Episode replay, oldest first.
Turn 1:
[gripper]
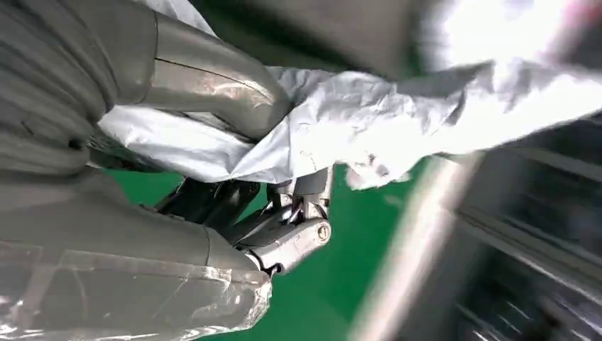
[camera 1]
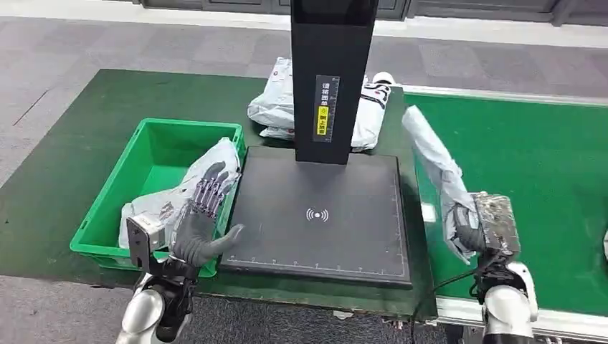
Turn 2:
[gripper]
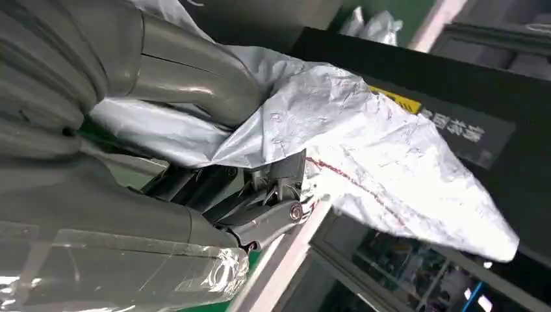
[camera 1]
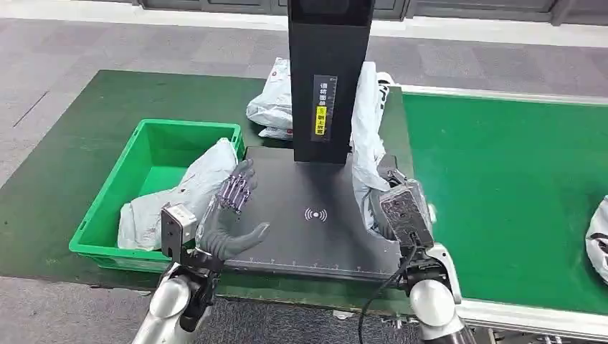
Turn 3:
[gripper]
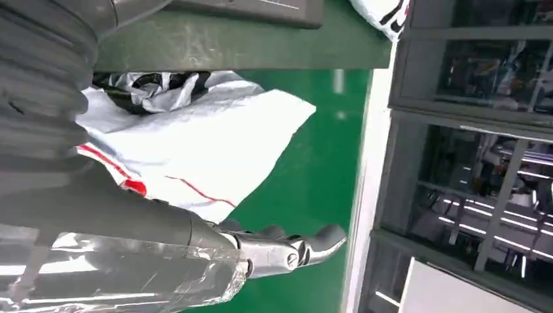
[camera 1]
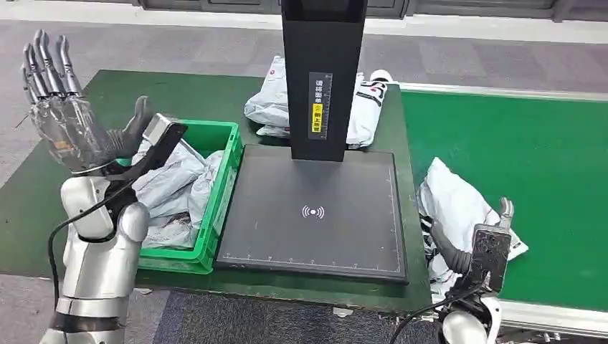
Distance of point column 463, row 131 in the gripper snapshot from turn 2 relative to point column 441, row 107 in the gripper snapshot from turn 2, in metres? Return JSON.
{"estimate_m": 0.030}

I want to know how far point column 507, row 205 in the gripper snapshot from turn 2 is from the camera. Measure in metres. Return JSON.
{"estimate_m": 0.211}

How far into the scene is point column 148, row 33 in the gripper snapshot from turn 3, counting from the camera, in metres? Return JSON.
{"estimate_m": 0.240}

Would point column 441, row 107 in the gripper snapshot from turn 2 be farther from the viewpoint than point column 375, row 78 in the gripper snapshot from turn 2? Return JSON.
{"estimate": false}

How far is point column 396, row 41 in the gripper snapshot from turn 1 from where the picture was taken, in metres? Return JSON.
{"estimate_m": 0.331}

